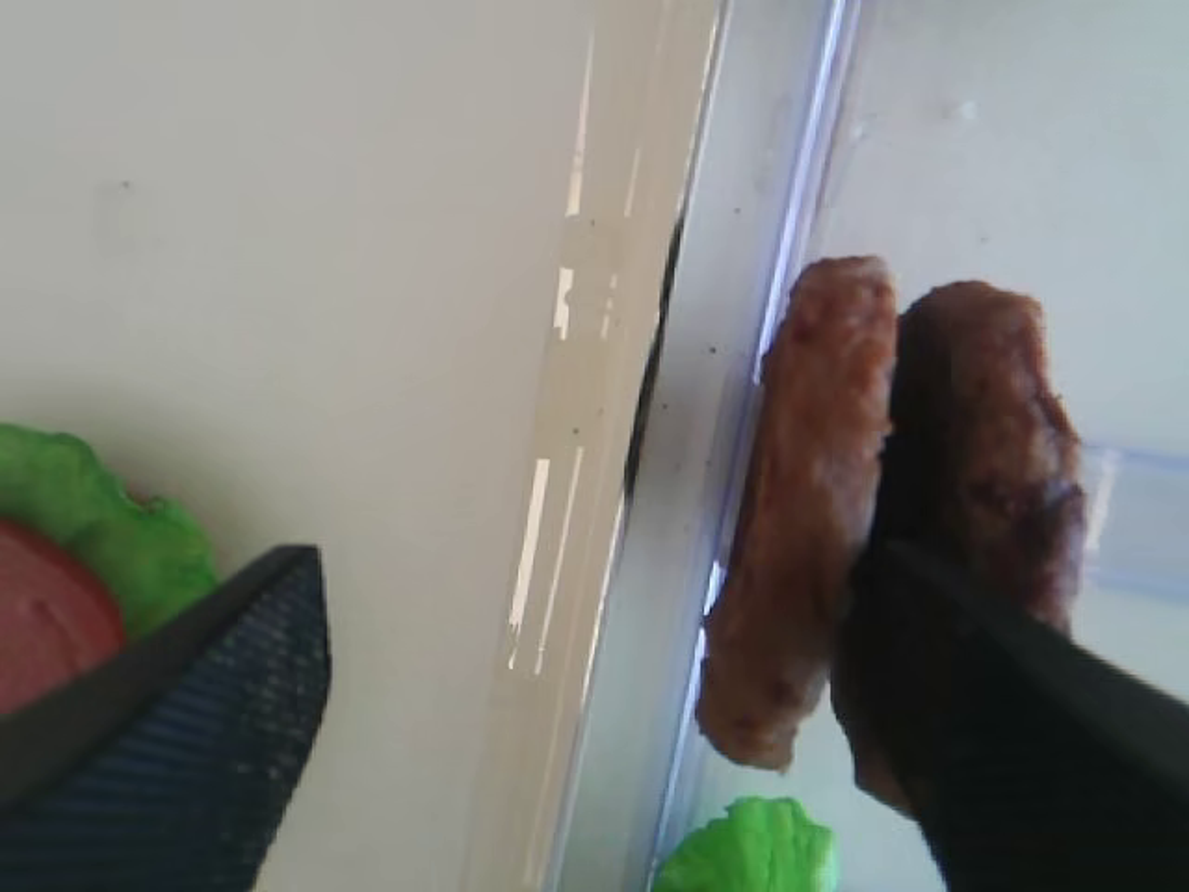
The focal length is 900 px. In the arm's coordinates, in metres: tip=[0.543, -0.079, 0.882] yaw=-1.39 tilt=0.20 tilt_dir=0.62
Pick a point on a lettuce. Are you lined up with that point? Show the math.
Lettuce: at (766, 846)
Spot straight below the gripper: (628, 441)
Gap right in the picture ~ 0.035 m
Gap up in the picture ~ -0.089 m
Picture right, in the arm's axes = (cos(yaw), sin(yaw)) = (cos(-1.39), sin(-1.39)) = (0.180, -0.984)
Picture up, in the arm's axes = (-sin(yaw), cos(yaw)) = (0.984, 0.180)
Move = gap right * picture right + gap up * picture up = 0.035 * (0.180, -0.984) + (-0.089) * (0.984, 0.180) = (-0.081, -0.050) m
Target = tip + move = (0.543, -0.079) + (-0.081, -0.050) = (0.462, -0.129) m
Length of the move = sqrt((-0.081)**2 + (-0.050)**2) = 0.095 m
Lined up (within 0.02 m)? 0.095 >= 0.02, so no
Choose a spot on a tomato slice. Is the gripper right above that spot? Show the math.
Tomato slice: at (60, 617)
Spot straight below the gripper: (628, 441)
Gap right in the picture ~ -0.122 m
Gap up in the picture ~ -0.035 m
Picture right, in the arm's axes = (cos(yaw), sin(yaw)) = (cos(-1.39), sin(-1.39)) = (0.180, -0.984)
Picture up, in the arm's axes = (-sin(yaw), cos(yaw)) = (0.984, 0.180)
Move = gap right * picture right + gap up * picture up = -0.122 * (0.180, -0.984) + (-0.035) * (0.984, 0.180) = (-0.056, 0.114) m
Target = tip + move = (0.543, -0.079) + (-0.056, 0.114) = (0.487, 0.035) m
Length of the move = sqrt((-0.056)**2 + 0.114**2) = 0.127 m
Lined up (within 0.02 m)? 0.127 >= 0.02, so no
